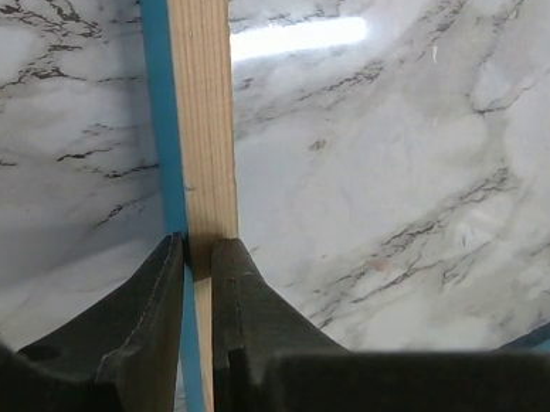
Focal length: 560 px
distance the surface at x=285, y=254 to the surface at x=26, y=245: 0.086 m
closest to lens, the surface at x=285, y=254 or the surface at x=183, y=200: The surface at x=183, y=200
the surface at x=26, y=245 depth from viewpoint: 0.141 m
the surface at x=356, y=252 depth estimate: 0.213 m
